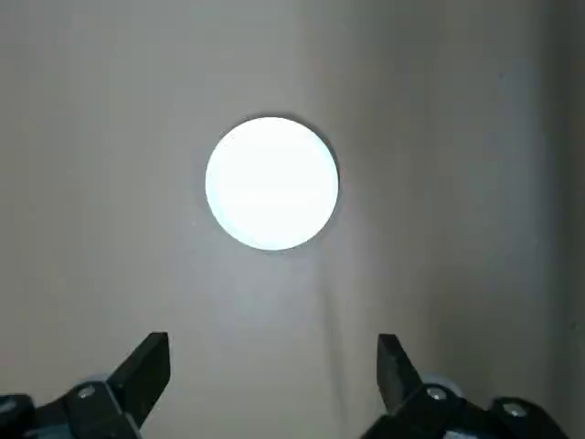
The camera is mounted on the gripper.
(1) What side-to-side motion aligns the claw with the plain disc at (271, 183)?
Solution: Estimate: 2.9 centimetres to the left.
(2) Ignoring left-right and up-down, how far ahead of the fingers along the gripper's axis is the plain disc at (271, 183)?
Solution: 35.7 centimetres.
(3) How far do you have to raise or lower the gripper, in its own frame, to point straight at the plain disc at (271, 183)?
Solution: Move the gripper 6.4 centimetres up.
